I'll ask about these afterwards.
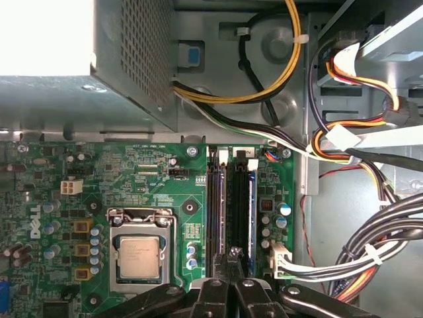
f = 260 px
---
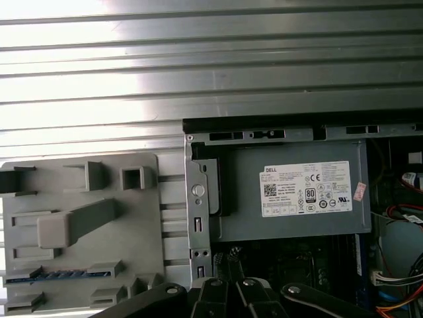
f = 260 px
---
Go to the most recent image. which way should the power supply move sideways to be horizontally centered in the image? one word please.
Left
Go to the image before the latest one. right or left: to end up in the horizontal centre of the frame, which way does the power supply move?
Right
